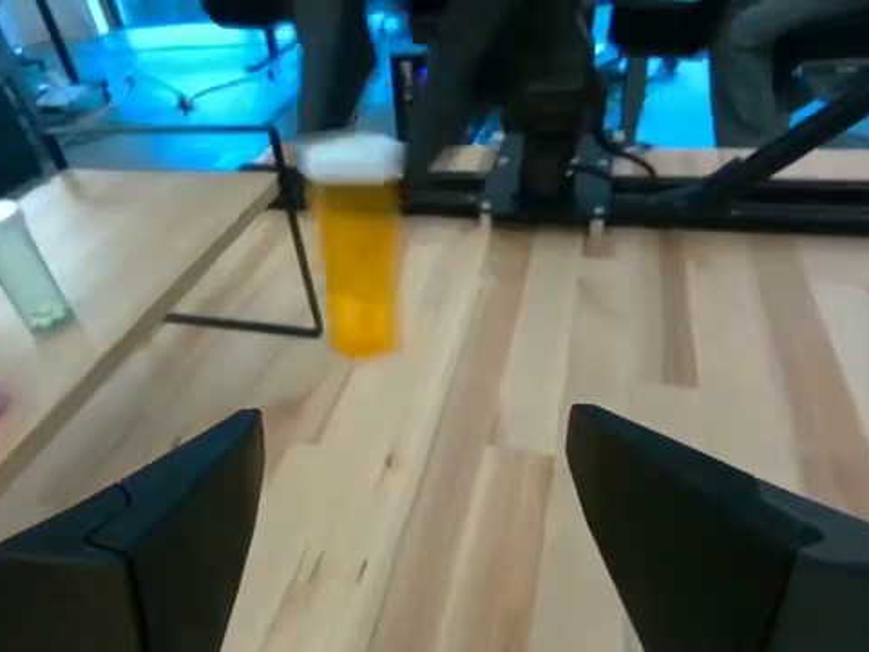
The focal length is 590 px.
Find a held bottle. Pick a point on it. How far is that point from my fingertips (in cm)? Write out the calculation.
Where the fingertips would meet: at (415, 434), depth ≈ 11.0 cm
Held bottle: at (359, 254), depth ≈ 16.3 cm
Forward = object depth - fingertip depth = 16.3 - 11.0 = 5.3 cm
Right of the fingertips ≈ -1.1 cm
Down from the fingertips ≈ -4.0 cm
Straight-line distance = sqrt(forward^2 + right^2 + down^2) = sqrt(5.3^2 + (-1.1)^2 + (-4.0)^2) = 6.7 cm
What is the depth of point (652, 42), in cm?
18.8
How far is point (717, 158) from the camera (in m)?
0.641
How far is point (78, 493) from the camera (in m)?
0.399
